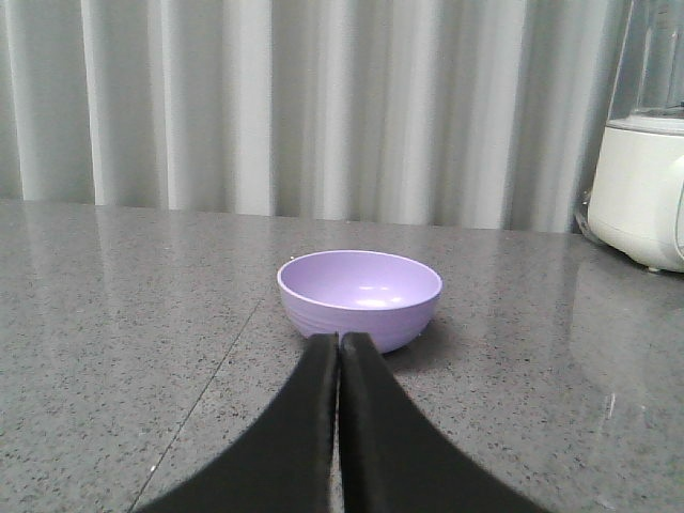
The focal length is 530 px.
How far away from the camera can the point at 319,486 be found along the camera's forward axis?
6.3 cm

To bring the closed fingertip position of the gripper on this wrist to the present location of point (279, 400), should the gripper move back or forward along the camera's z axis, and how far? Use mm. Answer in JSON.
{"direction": "back", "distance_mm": 33}

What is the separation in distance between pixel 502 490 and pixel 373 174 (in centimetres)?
79.5

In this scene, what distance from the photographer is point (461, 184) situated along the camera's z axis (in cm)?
84.5

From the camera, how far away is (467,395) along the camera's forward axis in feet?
1.224

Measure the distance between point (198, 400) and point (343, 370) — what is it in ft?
0.944

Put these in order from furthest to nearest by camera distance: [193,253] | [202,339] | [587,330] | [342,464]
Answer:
[193,253] > [587,330] > [202,339] > [342,464]

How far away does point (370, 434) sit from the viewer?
0.077 metres

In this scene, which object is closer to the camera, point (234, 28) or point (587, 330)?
point (587, 330)

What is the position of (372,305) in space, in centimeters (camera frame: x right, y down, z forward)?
(2.8, 5.9, 47.4)

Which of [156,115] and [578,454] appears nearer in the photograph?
[578,454]

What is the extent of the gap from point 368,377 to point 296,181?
2.563 ft

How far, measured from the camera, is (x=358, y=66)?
791 millimetres

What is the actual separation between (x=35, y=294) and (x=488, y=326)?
16.93 inches

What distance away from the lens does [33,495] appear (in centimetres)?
27.1

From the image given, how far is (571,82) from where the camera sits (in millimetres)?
782

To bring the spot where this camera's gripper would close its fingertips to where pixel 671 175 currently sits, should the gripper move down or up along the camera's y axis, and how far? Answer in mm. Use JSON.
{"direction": "up", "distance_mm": 100}

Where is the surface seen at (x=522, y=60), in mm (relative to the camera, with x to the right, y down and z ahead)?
(257, -255, 758)

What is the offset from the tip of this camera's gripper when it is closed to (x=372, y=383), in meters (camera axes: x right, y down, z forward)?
(0.005, -0.005, -0.028)

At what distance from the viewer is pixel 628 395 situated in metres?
0.381

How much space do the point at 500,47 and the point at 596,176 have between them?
227 mm

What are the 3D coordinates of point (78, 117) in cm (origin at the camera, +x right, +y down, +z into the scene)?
(-43.5, -20.3, 88.4)

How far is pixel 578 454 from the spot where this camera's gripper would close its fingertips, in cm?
26.2

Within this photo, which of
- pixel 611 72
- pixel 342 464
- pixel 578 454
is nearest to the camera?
pixel 342 464

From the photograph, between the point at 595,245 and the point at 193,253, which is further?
the point at 595,245

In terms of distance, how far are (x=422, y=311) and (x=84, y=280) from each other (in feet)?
1.202

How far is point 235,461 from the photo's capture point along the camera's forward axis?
69 millimetres
